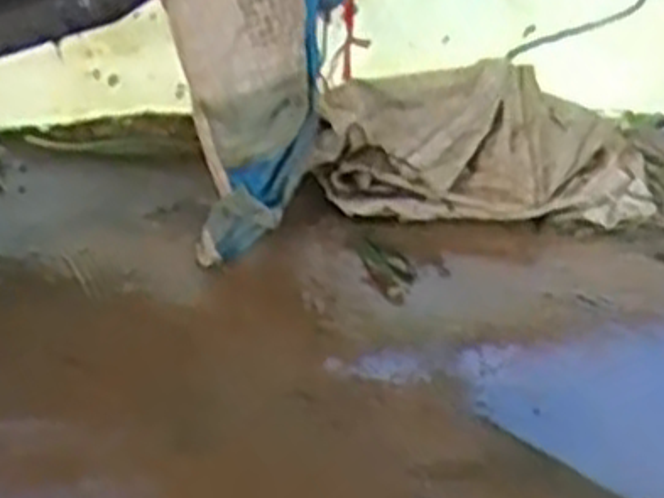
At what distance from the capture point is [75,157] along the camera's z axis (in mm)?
1409

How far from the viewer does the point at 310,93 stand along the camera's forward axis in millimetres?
1188

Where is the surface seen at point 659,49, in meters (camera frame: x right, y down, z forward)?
(0.407, -0.248, 1.404)

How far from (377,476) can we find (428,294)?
0.716 ft

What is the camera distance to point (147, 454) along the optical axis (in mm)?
1430

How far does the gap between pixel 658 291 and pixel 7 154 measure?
764 mm

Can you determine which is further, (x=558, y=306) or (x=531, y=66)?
(x=531, y=66)

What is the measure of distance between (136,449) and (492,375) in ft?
1.55

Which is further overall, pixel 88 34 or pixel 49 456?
pixel 49 456

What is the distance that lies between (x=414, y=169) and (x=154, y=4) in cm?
34.9

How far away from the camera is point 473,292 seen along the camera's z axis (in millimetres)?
1248

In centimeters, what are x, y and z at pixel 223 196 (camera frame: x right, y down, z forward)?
(-11.7, -5.7, 125.0)

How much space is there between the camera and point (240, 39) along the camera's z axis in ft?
3.77

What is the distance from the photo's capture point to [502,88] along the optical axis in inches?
53.25

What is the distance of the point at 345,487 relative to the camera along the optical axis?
133.9cm

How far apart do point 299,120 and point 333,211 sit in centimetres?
14.4

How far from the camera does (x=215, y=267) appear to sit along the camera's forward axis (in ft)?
4.16

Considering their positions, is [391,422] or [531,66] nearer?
[391,422]

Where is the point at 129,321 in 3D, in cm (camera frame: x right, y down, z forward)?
(-21.9, 7.9, 125.5)

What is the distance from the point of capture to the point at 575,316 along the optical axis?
1.24 metres

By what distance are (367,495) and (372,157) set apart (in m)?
0.39
